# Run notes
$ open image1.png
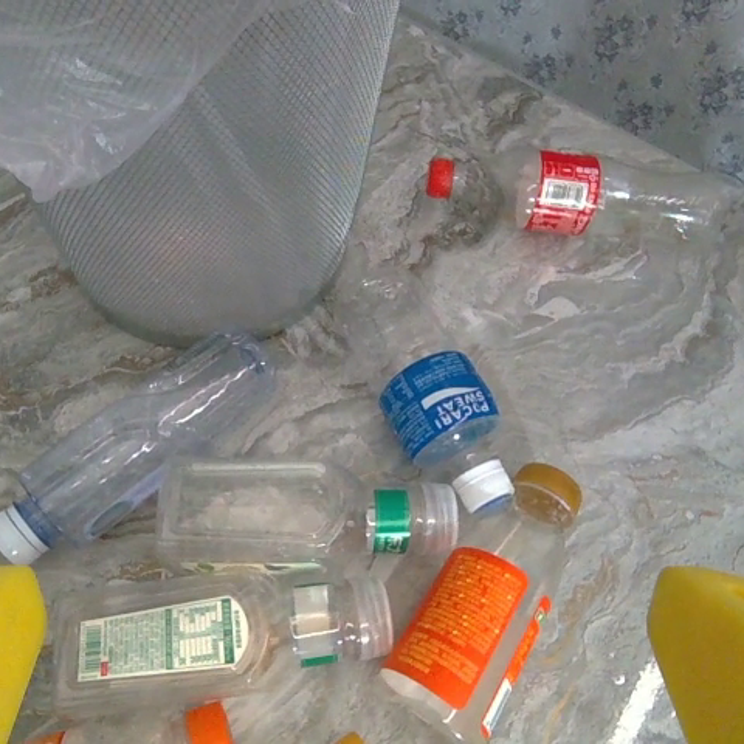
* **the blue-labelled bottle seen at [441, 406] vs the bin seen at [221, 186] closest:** bin
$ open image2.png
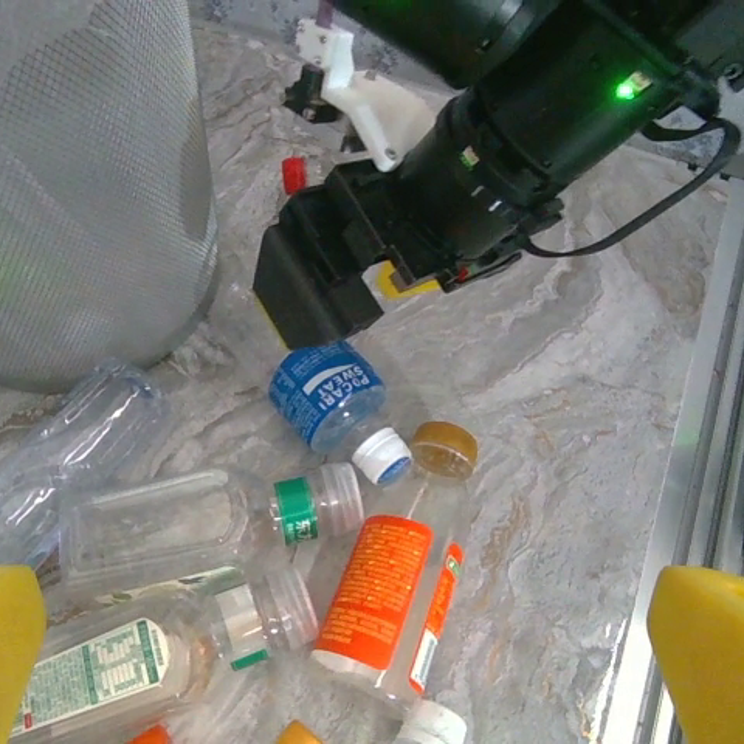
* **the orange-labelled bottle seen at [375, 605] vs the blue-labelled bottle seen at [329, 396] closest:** orange-labelled bottle
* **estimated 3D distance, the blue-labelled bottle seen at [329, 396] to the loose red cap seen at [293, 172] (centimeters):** 21.9
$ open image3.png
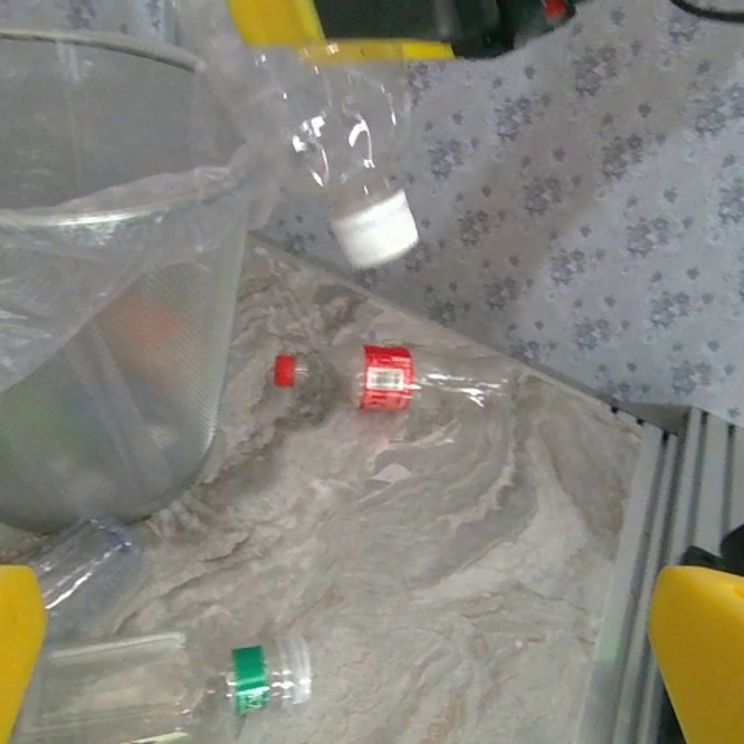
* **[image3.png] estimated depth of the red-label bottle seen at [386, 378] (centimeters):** 56.0
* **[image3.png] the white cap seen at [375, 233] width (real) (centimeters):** 3.1
